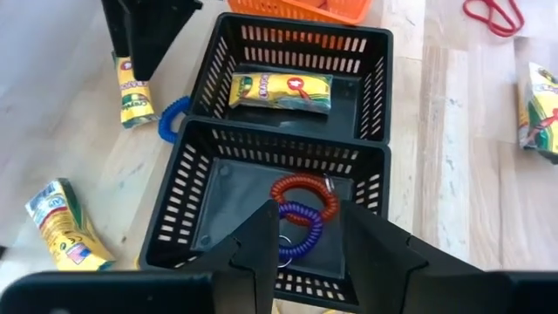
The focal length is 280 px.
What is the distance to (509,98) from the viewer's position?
27.7 centimetres

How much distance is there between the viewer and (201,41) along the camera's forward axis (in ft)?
1.026

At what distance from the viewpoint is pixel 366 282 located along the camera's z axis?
80 millimetres

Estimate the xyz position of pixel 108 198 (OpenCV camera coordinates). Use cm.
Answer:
(-15.5, 3.5, 25.2)

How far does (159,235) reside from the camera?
0.193 metres

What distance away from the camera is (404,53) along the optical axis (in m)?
0.300

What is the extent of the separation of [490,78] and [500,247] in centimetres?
16.8

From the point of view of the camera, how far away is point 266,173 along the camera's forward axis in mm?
252

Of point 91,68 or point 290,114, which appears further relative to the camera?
point 91,68

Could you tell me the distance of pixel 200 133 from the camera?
22.4 cm

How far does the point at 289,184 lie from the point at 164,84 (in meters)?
0.172

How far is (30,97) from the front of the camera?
293 millimetres

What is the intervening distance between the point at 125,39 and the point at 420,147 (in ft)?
0.947

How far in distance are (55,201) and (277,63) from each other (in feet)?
0.758

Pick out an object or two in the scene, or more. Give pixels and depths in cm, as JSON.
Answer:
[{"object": "purple coil", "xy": [297, 234], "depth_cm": 23.2}, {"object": "red coil", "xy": [302, 197], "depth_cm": 24.2}, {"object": "yellow pack", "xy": [281, 92], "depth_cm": 25.6}]

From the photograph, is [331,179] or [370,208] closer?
[370,208]

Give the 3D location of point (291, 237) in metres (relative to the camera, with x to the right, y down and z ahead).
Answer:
(0.009, 0.064, 0.231)

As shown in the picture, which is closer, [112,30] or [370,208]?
[370,208]
